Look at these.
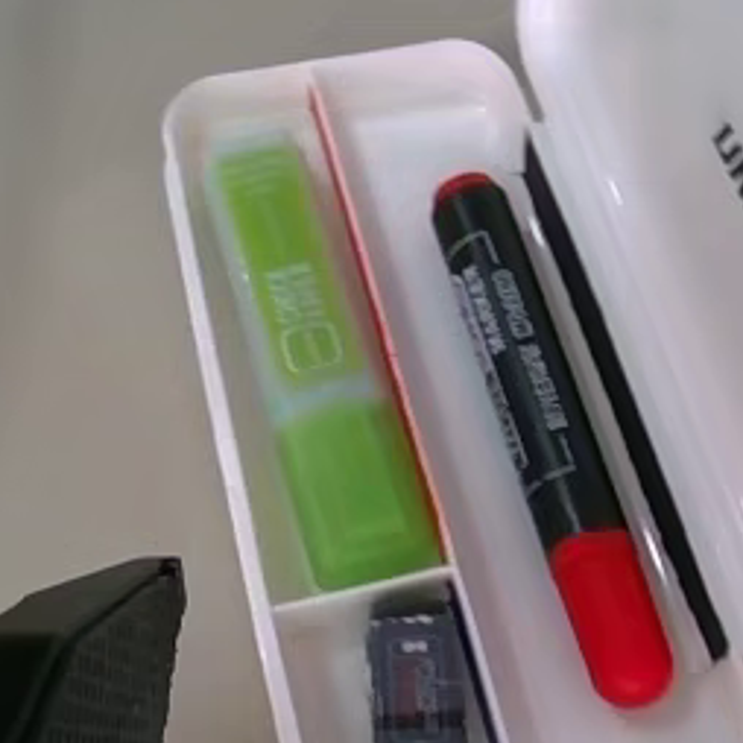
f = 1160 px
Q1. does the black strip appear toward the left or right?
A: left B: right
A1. B

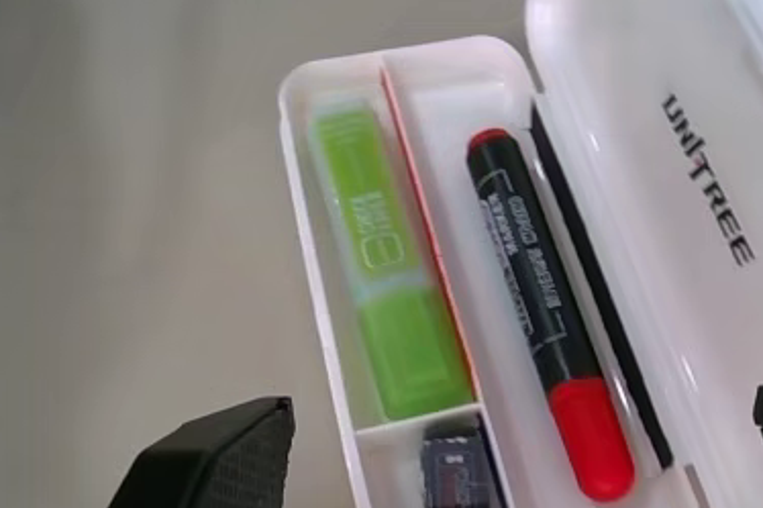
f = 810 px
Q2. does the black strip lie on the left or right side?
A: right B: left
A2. A

